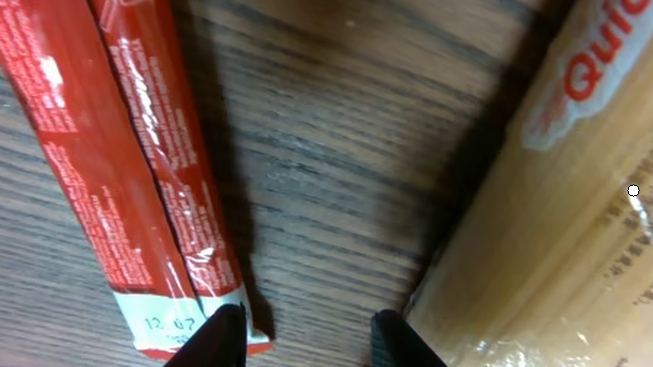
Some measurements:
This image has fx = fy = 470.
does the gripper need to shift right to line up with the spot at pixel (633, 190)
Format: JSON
{"value": true}
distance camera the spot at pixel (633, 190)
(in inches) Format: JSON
{"value_in": 2.4}
